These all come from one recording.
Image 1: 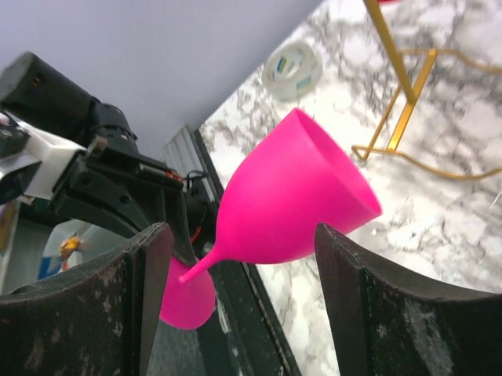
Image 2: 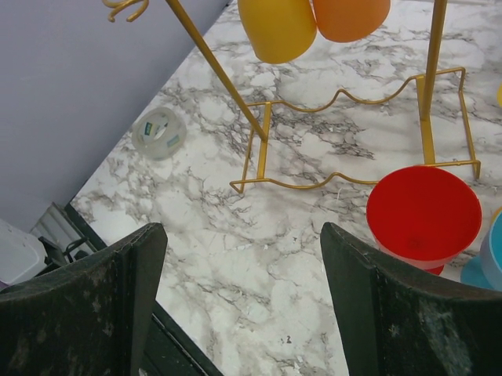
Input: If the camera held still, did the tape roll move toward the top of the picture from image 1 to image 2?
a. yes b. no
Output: b
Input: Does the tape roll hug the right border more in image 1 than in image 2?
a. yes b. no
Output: a
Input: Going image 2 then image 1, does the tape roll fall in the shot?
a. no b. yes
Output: a
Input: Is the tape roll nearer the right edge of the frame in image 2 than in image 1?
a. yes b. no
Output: b
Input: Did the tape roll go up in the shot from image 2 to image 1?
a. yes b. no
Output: a
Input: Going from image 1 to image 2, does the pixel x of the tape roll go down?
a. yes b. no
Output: a
